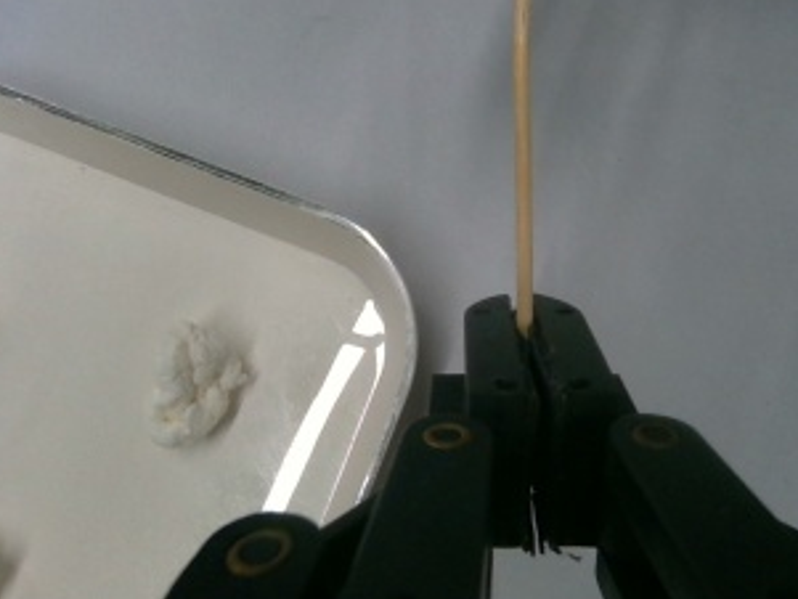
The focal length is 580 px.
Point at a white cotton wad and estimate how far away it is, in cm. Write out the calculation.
Pixel: (200, 375)
Edge pixels: (165, 443), (218, 336)
Apparent size = sqrt((218 - 165)**2 + (443 - 336)**2) = 119 px
Actual size ~ 2.6 cm
Distance from the camera = focal length * actual size / apparent size = 580 * 2.6 / 119 = 12.7 cm
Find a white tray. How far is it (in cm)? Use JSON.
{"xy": [110, 237], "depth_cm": 14.2}
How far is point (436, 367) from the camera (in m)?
0.138
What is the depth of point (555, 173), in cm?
14.0
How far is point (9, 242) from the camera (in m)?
0.143
